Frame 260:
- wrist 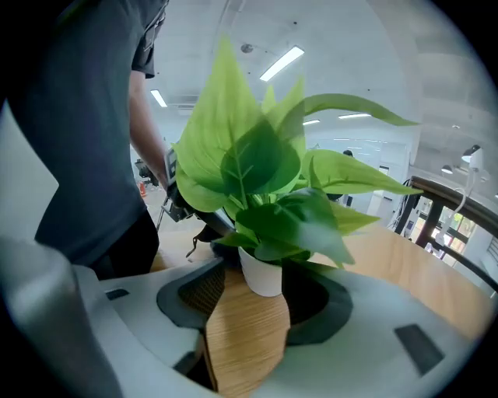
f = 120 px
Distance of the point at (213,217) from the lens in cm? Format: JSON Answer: {"result_cm": 17.6}
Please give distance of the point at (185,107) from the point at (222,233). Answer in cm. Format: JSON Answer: {"result_cm": 527.1}
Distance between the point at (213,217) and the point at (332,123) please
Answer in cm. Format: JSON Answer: {"result_cm": 599.1}
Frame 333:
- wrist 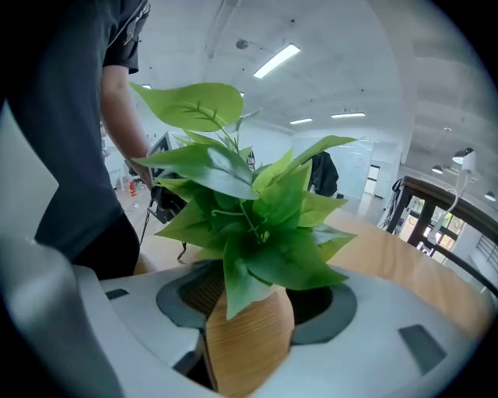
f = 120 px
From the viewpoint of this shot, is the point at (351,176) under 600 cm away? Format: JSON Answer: {"result": true}
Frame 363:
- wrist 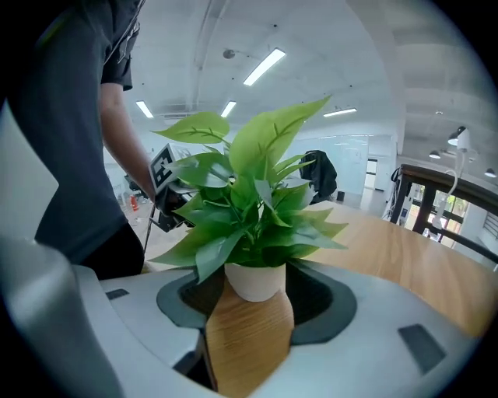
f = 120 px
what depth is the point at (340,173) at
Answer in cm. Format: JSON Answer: {"result_cm": 394.3}
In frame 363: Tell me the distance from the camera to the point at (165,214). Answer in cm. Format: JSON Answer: {"result_cm": 17.3}
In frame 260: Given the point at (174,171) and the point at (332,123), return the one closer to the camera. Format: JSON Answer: {"result": "point at (174,171)"}
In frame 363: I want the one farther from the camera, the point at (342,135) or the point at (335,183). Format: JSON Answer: {"result": "point at (342,135)"}
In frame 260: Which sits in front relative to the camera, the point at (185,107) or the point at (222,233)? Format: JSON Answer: {"result": "point at (222,233)"}
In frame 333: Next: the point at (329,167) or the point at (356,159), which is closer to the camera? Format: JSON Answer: {"result": "point at (329,167)"}
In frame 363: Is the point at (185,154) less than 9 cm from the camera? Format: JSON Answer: {"result": false}
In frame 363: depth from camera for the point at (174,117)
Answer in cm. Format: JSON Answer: {"result_cm": 334.3}
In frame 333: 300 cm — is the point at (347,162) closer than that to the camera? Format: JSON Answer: {"result": false}
